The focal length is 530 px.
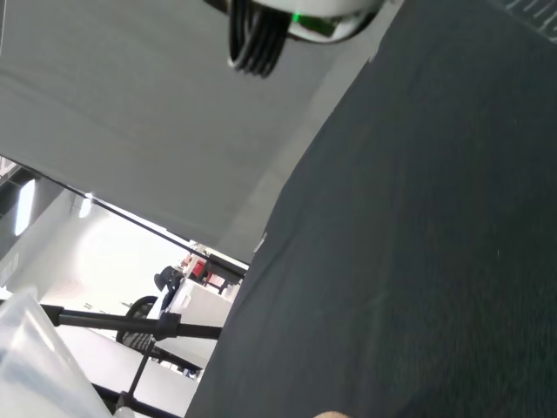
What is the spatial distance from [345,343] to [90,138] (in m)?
1.17

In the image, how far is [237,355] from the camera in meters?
0.56

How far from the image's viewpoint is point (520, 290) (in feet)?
0.55

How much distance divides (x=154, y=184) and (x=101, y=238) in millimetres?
4209

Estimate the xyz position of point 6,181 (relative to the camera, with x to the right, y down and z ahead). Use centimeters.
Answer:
(-250.9, -26.1, 491.6)

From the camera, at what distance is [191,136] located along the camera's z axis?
3.980 feet

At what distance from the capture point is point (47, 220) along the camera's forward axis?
5.29 m

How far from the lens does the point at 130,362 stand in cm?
252.5

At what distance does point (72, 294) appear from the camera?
522.6 centimetres

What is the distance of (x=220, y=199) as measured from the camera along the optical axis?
4.513ft

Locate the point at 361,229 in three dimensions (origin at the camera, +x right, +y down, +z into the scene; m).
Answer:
(0.056, 0.013, 0.366)

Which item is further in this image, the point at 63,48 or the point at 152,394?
the point at 152,394

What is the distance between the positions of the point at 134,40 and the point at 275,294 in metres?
0.71

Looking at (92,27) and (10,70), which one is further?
(10,70)

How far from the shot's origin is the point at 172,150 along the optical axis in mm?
1267

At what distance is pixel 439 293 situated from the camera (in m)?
0.21

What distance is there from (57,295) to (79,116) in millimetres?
4415

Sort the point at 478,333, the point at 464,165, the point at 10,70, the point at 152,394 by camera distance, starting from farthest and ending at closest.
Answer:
the point at 152,394 > the point at 10,70 > the point at 464,165 > the point at 478,333

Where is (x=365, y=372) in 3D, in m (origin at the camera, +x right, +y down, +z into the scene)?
(0.039, 0.074, 0.243)

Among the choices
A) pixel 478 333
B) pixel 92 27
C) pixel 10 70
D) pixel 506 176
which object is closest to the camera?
pixel 478 333

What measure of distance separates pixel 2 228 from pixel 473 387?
546.7 centimetres

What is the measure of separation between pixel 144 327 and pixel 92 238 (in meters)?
4.82

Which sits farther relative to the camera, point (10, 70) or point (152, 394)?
point (152, 394)
